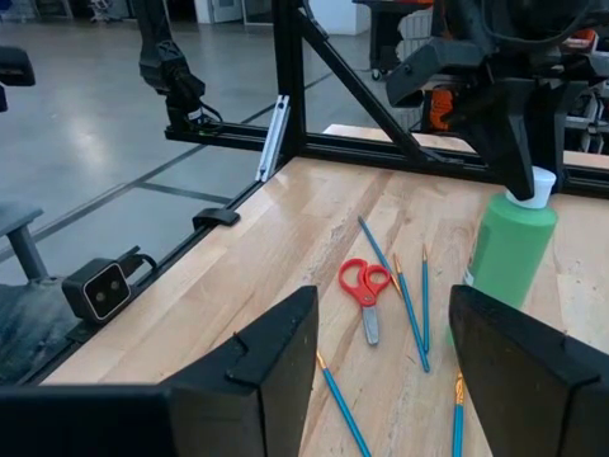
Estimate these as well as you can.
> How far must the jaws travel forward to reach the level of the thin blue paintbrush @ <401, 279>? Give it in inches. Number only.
12
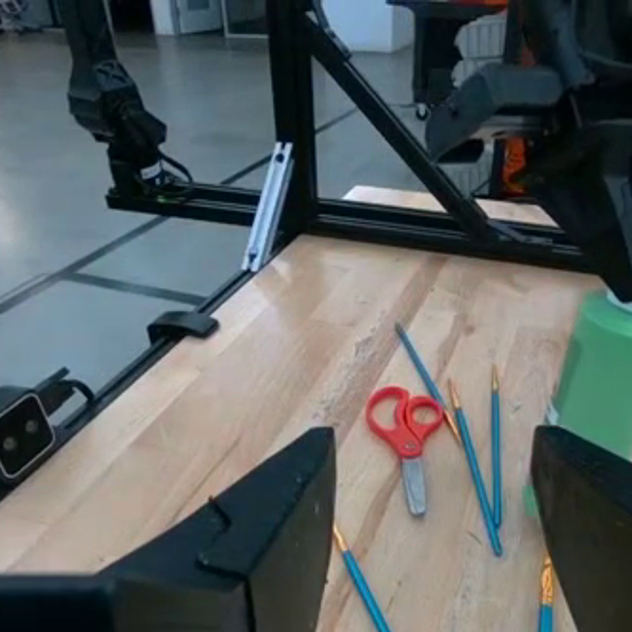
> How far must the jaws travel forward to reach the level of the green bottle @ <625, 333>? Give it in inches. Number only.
7
